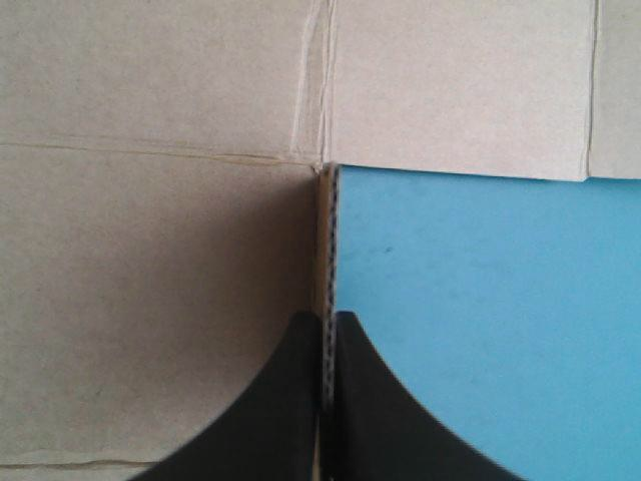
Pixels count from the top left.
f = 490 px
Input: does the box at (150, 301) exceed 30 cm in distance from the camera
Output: no
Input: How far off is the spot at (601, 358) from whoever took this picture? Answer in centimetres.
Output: 21.1 cm
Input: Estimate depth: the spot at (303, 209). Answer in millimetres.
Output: 178 mm
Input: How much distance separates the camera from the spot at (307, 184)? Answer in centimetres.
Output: 17.8 cm
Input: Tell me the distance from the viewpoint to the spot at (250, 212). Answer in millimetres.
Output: 174 mm
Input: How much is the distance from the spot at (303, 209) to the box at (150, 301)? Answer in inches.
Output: 2.4 in
